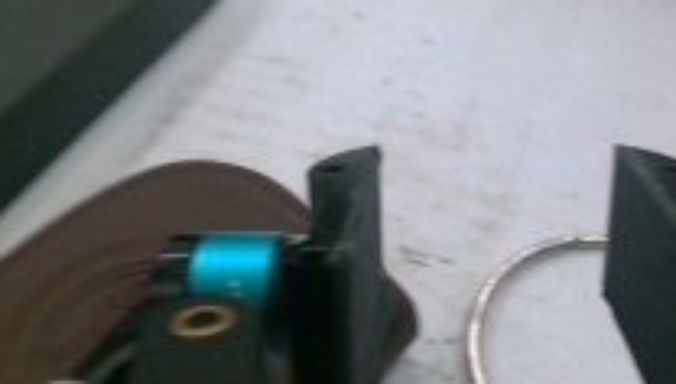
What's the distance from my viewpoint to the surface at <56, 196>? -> 9.1 inches
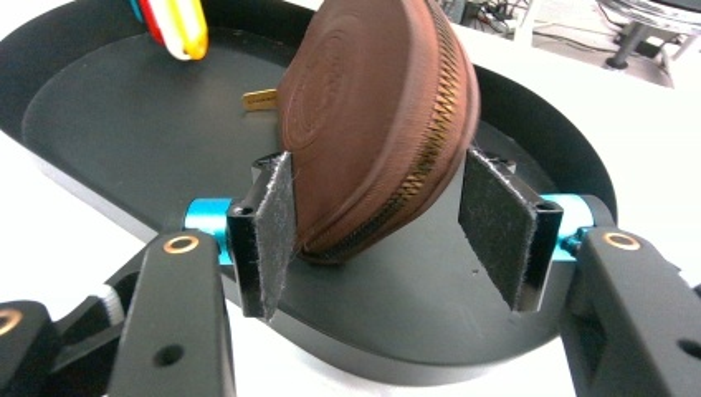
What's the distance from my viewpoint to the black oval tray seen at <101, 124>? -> 7.3 inches
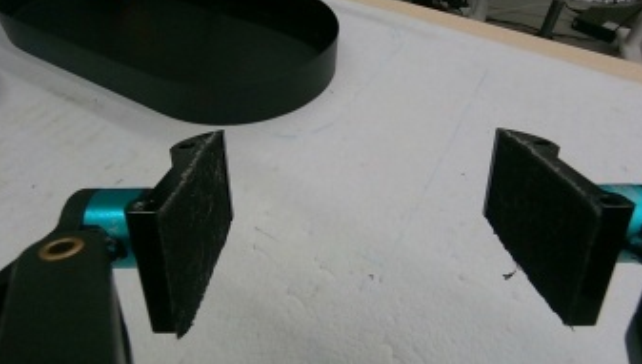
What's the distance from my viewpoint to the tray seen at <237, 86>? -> 9.6 inches
